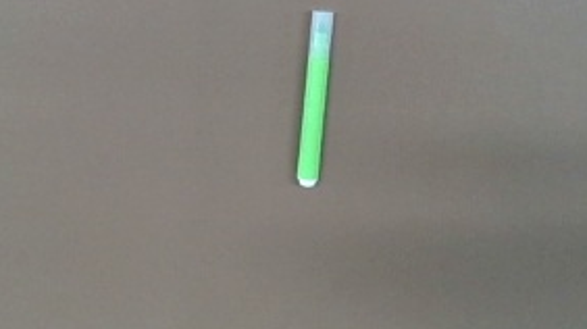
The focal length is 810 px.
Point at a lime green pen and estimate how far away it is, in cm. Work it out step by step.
Position in the image: (321, 21)
Endpoints: (307, 186), (323, 10)
Apparent size = √((323 − 307)² + (186 − 10)²) = 177 px
Actual size ≈ 13.1 cm
Depth = focal length × actual size ÷ apparent size = 810 × 13.1 ÷ 177 = 59.9 cm
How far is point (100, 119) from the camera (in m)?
0.602
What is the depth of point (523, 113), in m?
0.598
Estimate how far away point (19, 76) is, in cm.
59.7
